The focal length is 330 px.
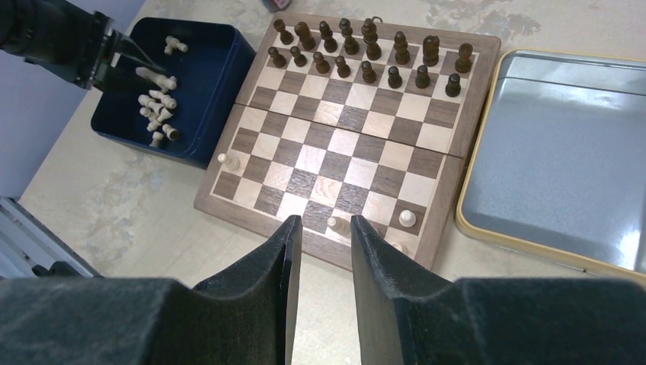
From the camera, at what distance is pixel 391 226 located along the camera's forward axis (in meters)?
0.335

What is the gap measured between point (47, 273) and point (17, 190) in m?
0.204

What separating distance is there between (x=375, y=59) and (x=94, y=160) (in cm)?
45.1

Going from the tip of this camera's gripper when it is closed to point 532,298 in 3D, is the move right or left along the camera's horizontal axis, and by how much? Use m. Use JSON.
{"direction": "right", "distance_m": 0.022}

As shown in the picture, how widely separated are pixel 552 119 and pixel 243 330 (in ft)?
1.271

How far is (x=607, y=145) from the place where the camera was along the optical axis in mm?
319

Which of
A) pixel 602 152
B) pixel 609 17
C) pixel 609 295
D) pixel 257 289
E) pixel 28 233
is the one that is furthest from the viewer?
pixel 28 233

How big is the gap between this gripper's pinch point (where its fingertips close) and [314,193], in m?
0.218

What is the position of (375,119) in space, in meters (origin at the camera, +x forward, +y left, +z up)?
(0.368, -0.051, 0.077)

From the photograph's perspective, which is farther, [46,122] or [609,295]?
[46,122]

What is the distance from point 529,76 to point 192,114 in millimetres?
427

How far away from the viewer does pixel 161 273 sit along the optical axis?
0.426m

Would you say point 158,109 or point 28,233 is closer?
point 158,109

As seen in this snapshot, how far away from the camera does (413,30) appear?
15.01 inches

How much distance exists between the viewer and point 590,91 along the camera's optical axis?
1.093ft

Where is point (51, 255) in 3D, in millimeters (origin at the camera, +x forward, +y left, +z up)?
(473, 402, -98)

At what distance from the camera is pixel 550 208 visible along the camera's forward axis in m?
0.320

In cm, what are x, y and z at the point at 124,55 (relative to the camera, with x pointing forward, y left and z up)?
(35.8, 22.4, 14.5)

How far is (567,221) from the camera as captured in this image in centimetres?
31.3

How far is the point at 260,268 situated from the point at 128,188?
0.477 metres

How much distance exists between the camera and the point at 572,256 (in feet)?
0.873

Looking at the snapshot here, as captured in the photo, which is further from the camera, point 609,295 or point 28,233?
point 28,233

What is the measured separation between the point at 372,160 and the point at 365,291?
0.274 metres

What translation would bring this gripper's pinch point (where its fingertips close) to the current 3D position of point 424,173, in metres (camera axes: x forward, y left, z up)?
(0.188, -0.099, 0.030)

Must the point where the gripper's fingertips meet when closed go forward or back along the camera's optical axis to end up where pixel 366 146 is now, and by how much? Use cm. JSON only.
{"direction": "forward", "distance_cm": 21.3}

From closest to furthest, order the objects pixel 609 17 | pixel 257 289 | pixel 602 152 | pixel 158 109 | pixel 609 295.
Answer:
pixel 609 295 → pixel 257 289 → pixel 602 152 → pixel 609 17 → pixel 158 109

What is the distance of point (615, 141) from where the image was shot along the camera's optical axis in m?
0.318
